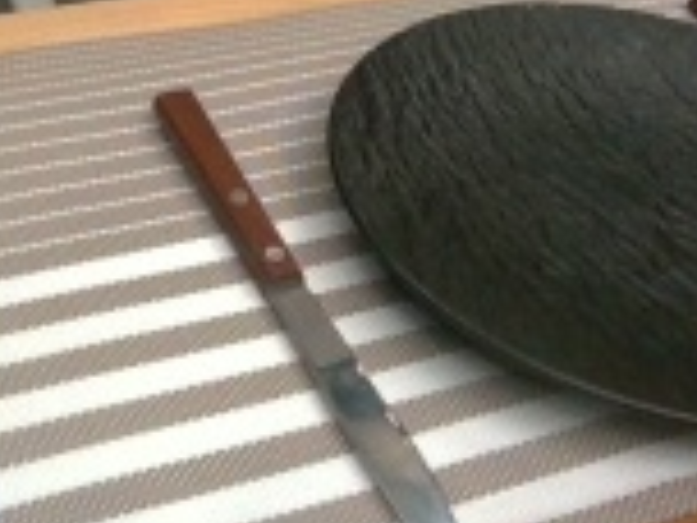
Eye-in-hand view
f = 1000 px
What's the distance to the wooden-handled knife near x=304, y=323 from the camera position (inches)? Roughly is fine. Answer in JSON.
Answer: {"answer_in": 12}
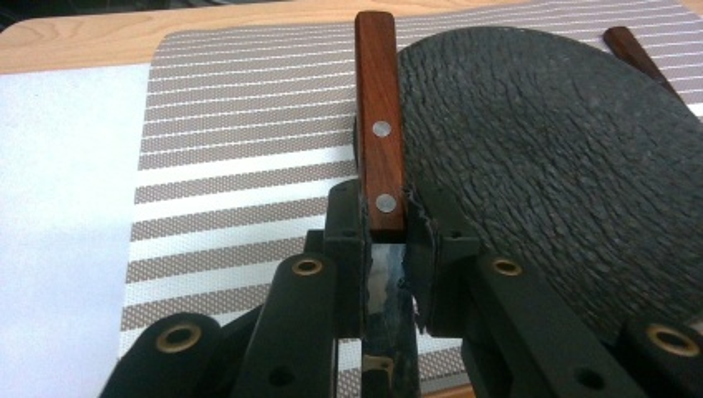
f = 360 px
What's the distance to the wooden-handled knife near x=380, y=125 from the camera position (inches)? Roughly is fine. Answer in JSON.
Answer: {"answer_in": 4}
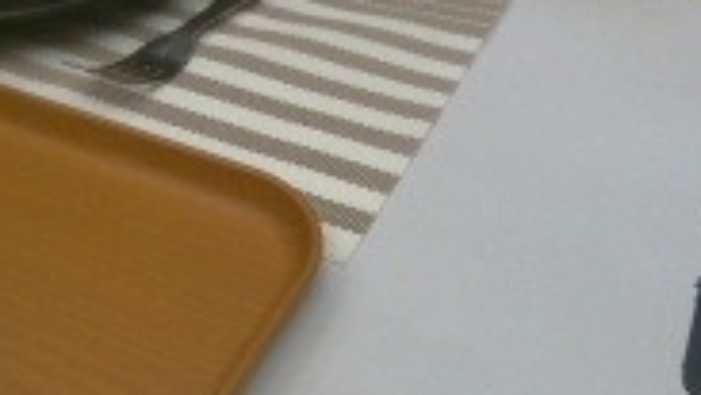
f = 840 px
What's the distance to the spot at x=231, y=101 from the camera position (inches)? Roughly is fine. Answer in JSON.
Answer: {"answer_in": 12}
